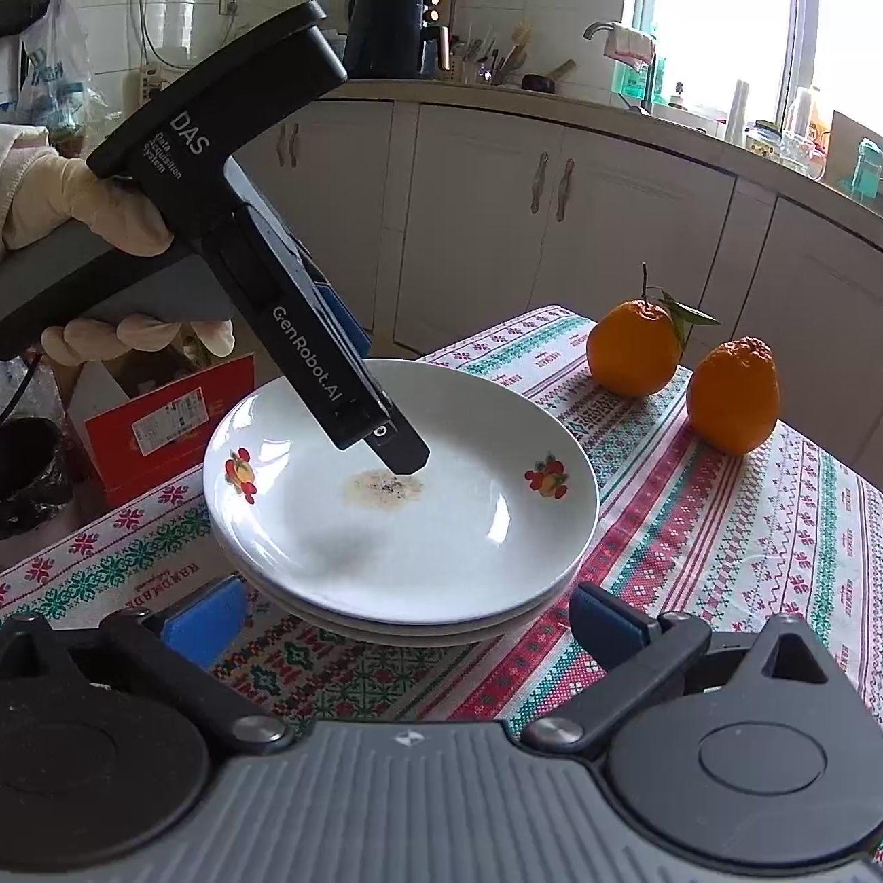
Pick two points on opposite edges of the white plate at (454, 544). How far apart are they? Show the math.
Actual span: about 17.3 cm
Edges: (204, 470), (596, 516)
Span in the image = sqrt((596 - 204)^2 + (516 - 470)^2) = 395 px
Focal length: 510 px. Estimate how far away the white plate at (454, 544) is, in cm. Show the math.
Distance = focal length * actual span / span in the image = 510 * 17.3 / 395 = 22.3 cm
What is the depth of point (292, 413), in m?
0.272
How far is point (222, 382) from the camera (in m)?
0.783
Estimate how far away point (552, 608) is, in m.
0.231
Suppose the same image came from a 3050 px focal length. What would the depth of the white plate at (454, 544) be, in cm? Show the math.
Distance = focal length * actual span / span in the image = 3050 * 17.3 / 395 = 133.6 cm
